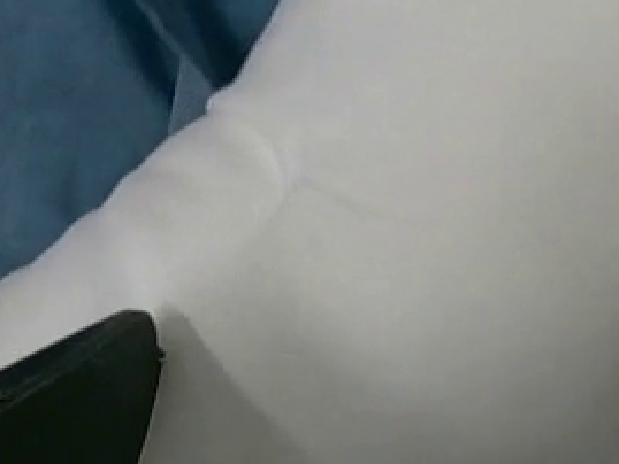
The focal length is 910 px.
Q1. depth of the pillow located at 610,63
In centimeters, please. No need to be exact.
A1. Looks like 15 cm.

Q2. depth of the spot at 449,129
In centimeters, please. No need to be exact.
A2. Looks like 15 cm.

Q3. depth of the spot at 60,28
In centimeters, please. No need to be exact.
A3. Looks like 37 cm.

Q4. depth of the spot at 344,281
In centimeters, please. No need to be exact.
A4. Looks like 15 cm.

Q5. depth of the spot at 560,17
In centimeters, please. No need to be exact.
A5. Looks like 15 cm.

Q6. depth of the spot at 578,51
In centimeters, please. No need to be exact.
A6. Looks like 15 cm.

